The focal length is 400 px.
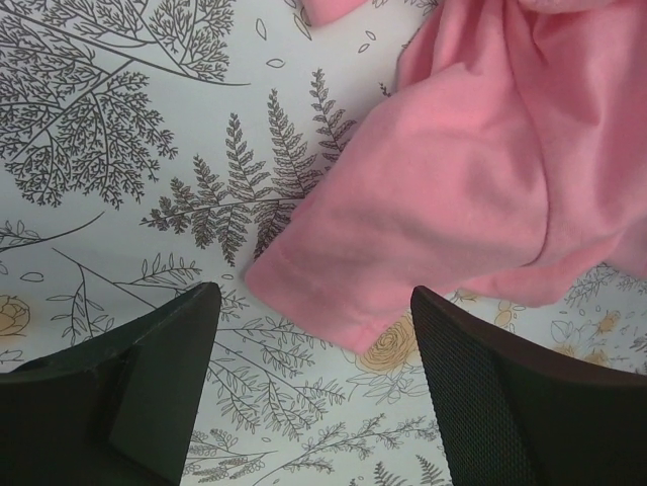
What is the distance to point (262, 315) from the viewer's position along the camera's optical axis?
0.183 meters

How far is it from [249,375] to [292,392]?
0.027 metres

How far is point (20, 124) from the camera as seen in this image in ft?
0.418

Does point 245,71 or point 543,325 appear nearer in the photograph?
point 245,71

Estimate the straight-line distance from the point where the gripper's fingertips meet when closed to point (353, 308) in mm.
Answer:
38

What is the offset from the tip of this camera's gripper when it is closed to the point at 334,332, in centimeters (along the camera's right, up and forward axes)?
(1.0, -2.3, 4.0)

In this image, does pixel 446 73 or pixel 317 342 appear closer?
pixel 446 73

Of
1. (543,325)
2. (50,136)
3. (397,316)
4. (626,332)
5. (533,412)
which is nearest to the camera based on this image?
(533,412)

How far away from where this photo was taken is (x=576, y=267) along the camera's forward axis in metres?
0.192

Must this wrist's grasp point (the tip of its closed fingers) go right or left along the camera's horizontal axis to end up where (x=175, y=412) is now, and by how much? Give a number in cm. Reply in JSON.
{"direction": "left", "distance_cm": 3.7}

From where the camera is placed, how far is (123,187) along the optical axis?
144mm

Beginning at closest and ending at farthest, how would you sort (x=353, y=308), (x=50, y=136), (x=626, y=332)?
(x=50, y=136), (x=353, y=308), (x=626, y=332)

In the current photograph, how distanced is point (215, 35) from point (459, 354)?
12.9cm

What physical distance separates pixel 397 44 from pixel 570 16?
0.199 ft

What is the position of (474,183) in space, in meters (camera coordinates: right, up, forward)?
(0.058, 0.023, 0.144)

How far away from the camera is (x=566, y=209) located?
141mm

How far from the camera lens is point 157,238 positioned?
15.5 cm

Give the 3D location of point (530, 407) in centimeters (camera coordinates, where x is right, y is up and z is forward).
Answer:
(3.6, -2.7, 6.7)

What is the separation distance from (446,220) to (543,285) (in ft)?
0.299

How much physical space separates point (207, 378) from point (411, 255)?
10.9cm

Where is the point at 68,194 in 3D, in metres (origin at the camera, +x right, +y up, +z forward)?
(-0.088, 0.018, 0.139)

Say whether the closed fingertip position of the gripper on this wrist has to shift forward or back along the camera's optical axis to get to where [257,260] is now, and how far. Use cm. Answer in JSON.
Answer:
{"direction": "forward", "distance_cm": 1.9}

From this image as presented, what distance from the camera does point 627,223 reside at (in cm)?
14.2

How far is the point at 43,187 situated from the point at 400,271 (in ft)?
0.453

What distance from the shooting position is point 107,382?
0.073 meters

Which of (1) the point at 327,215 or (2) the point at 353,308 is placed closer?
(1) the point at 327,215

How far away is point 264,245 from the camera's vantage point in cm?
17.1
